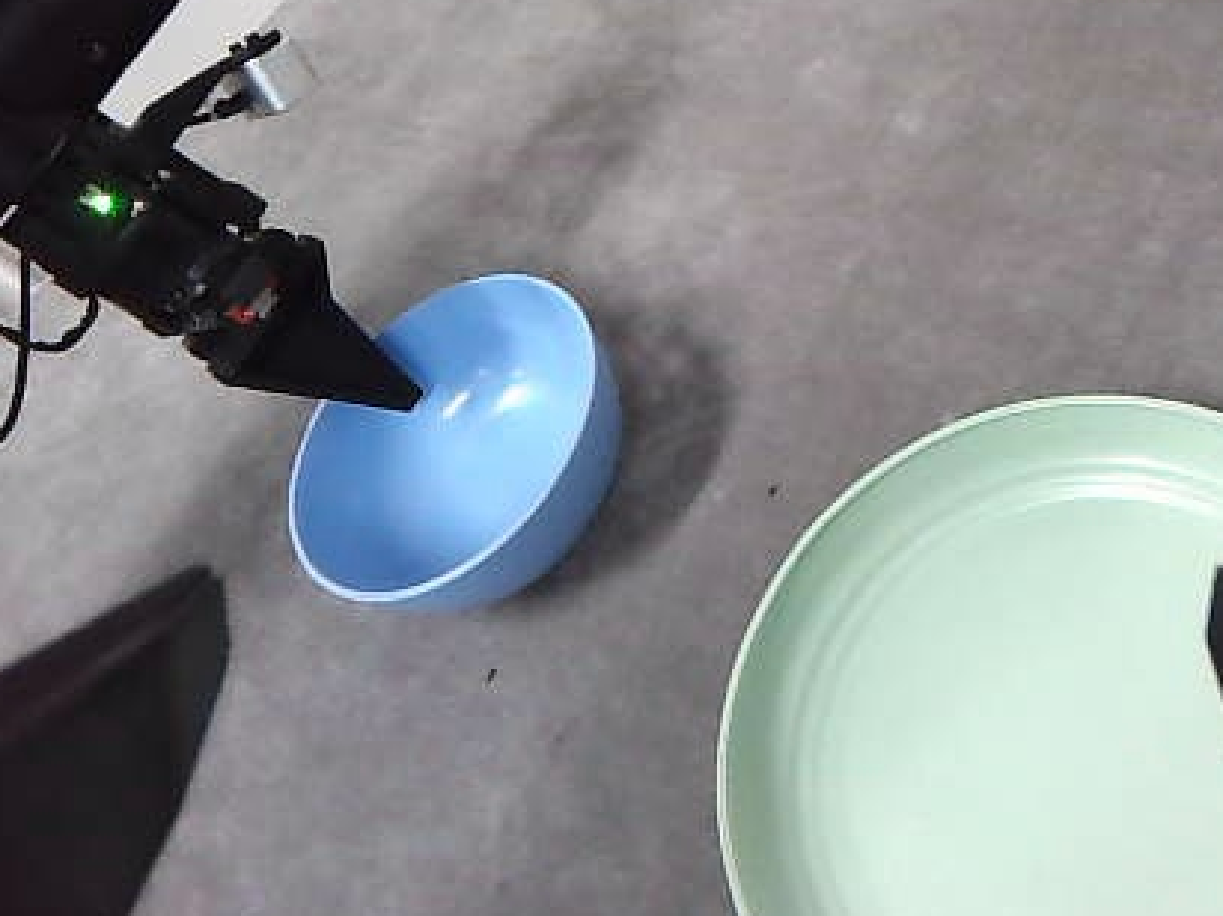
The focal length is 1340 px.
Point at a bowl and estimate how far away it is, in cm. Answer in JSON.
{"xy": [438, 504], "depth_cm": 52.1}
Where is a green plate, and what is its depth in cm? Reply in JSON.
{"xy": [986, 786], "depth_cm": 37.2}
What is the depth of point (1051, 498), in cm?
41.0
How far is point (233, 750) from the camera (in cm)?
51.9
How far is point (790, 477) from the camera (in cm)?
46.8
